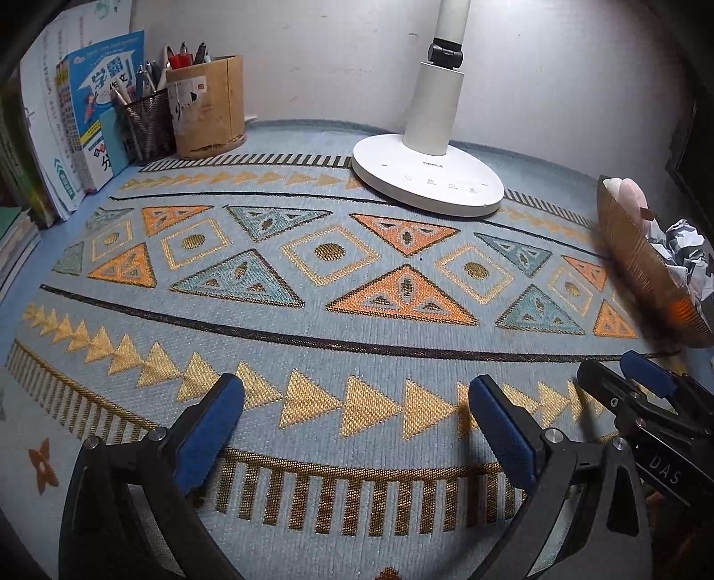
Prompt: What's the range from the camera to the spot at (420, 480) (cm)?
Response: 9.5 centimetres

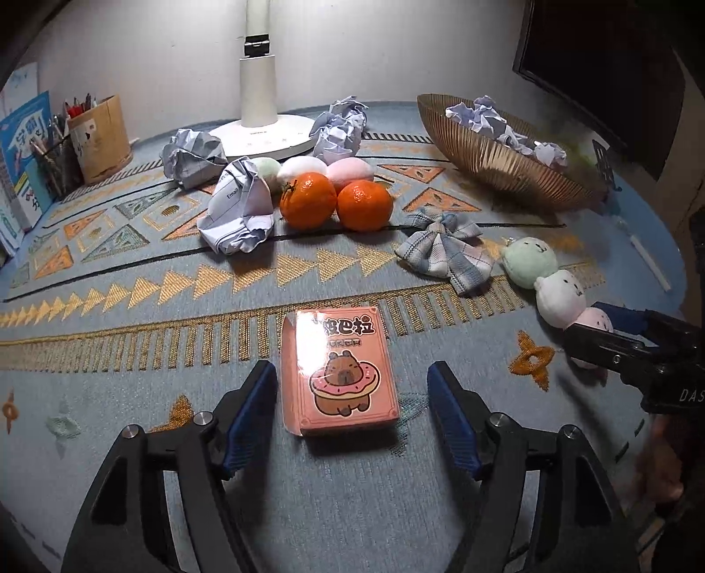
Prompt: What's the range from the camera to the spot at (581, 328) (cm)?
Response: 10.8 centimetres

